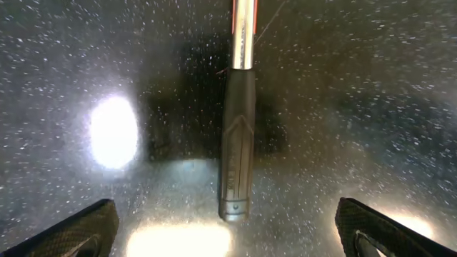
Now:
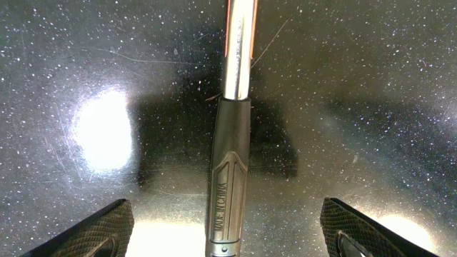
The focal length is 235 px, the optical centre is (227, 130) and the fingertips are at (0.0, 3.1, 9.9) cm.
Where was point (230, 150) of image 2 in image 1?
[239, 114]
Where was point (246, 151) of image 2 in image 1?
[252, 117]
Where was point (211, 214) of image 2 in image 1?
[223, 174]
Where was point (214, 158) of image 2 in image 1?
[225, 124]
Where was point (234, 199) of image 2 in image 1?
[243, 159]
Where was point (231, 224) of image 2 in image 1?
[241, 183]
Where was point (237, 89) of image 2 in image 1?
[243, 60]
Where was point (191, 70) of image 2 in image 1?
[203, 47]
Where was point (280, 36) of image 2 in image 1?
[279, 15]
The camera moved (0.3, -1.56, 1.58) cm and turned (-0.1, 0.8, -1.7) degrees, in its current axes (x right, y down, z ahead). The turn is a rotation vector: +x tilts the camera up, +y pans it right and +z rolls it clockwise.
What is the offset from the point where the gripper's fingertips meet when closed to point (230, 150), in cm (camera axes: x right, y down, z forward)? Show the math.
Match in image 1: (239, 114)
Lens distortion: small
Corrected for the turn = (239, 114) rotated by (0.1, -0.8, 1.7) degrees = (236, 114)
Shift in y = 114 − 150 = -36 px
Pixels from centre = 114 − 130 = -16 px
Depth = (focal length × move down − pixels from centre × move ahead) ÷ shift = (235 × (-1.56) − (-16) × 1.58) ÷ (-36) = (-366.6 − (-25.28)) ÷ (-36) = -341.32 ÷ (-36) = 9.5 cm
Right of the camera = (x − centre x) × depth ÷ focal length = (230 − 227) × 9.5 ÷ 235 = 0.1 cm
Down from the camera = (y − centre y) × depth ÷ focal length = (150 − 130) × 9.5 ÷ 235 = 0.8 cm
From the fingertips = (right, down, depth) − fingertips = (0.1, 0.8, 9.5) − (0.0, 3.1, 9.9) = (0.1, -2.3, -0.4) cm
Is that point where the fingertips would close? no
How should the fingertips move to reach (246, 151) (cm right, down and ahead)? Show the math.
Match in image 1: (252, 117)
Lens distortion: small
Corrected for the turn = (252, 117) rotated by (0.1, -0.8, 1.7) degrees = (249, 117)
Shift in y = 117 − 151 = -34 px
Pixels from centre = 117 − 130 = -13 px
Depth = (focal length × move down − pixels from centre × move ahead) ÷ shift = (235 × (-1.56) − (-13) × 1.58) ÷ (-34) = (-366.6 − (-20.54)) ÷ (-34) = -346.06 ÷ (-34) = 10.2 cm
Right of the camera = (x − centre x) × depth ÷ focal length = (246 − 227) × 10.2 ÷ 235 = 0.8 cm
Down from the camera = (y − centre y) × depth ÷ focal length = (151 − 130) × 10.2 ÷ 235 = 0.9 cm
From the fingertips = (right, down, depth) − fingertips = (0.8, 0.9, 10.2) − (0.0, 3.1, 9.9) = (0.8, -2.2, 0.3) cm
Is that point where the fingertips would close? maybe
